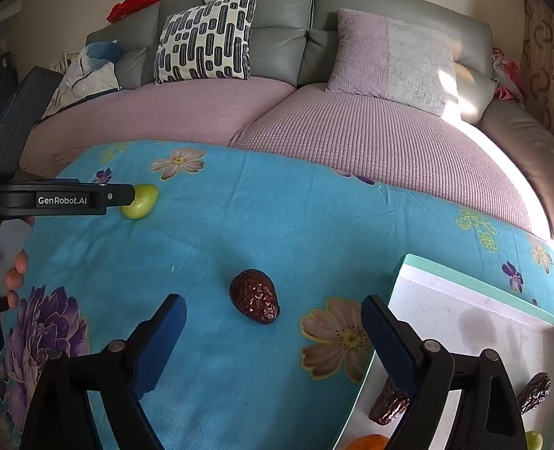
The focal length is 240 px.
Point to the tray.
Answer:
(473,308)

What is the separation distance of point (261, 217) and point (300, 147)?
0.18 m

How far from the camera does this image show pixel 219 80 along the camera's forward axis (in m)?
0.65

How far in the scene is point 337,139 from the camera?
376 mm

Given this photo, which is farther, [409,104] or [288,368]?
[409,104]

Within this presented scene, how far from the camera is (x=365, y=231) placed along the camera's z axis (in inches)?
9.32

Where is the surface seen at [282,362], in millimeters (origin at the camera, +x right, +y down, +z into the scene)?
(4, 101, 154)

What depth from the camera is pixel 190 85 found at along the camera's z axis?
0.62m

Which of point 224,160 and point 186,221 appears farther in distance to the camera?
point 224,160

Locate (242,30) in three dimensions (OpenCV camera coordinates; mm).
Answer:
(-114, -670, 607)

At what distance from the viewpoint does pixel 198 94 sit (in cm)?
55.6

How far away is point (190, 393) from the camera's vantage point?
0.432 feet

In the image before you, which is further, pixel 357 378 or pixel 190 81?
pixel 190 81

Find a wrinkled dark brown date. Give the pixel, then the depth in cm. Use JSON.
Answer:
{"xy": [254, 295], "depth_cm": 16.7}

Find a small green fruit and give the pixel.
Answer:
[534, 443]

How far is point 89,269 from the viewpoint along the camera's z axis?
0.20 meters

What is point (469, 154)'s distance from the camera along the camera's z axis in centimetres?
35.7

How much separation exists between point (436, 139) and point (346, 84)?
29.3 cm

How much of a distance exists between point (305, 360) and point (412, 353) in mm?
110

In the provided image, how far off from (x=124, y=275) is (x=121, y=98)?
0.80 metres
